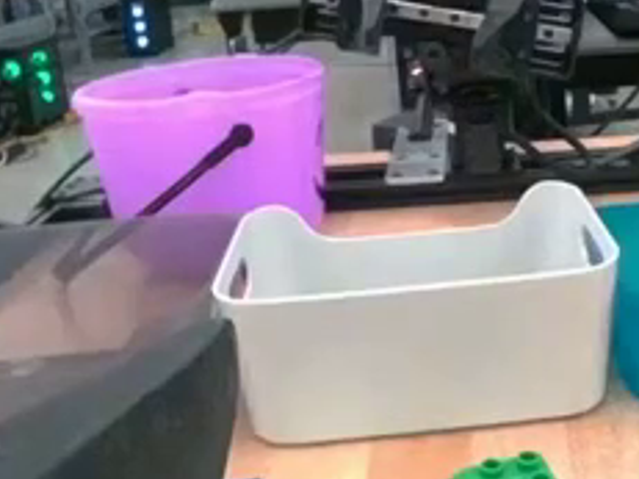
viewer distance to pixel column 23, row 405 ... 0.435m
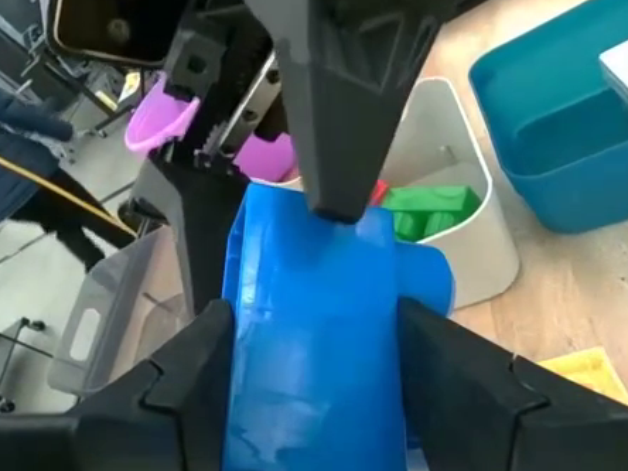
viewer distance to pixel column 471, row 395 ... 0.073m
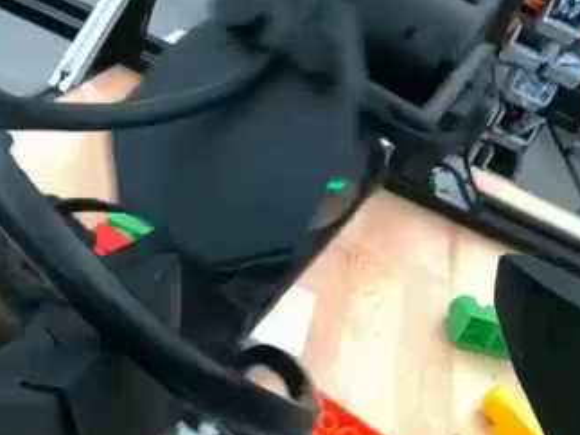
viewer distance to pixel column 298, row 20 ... 0.146m
